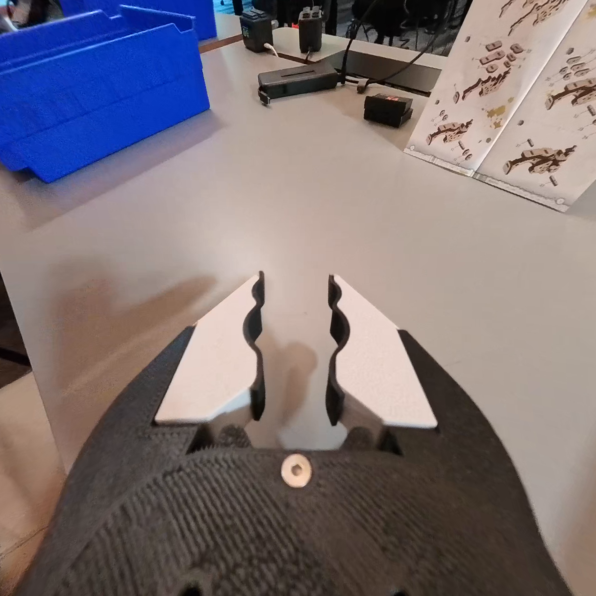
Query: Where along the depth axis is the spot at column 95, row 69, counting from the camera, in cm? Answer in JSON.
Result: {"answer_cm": 28.9}
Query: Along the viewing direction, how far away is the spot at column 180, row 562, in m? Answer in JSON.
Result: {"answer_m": 0.039}
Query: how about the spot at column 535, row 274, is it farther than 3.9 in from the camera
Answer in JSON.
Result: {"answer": true}
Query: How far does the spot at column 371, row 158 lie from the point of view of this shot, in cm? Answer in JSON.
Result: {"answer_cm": 30.9}
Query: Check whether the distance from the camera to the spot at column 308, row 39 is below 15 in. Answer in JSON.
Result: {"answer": false}
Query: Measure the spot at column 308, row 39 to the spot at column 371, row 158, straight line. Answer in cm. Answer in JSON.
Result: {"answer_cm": 43.2}
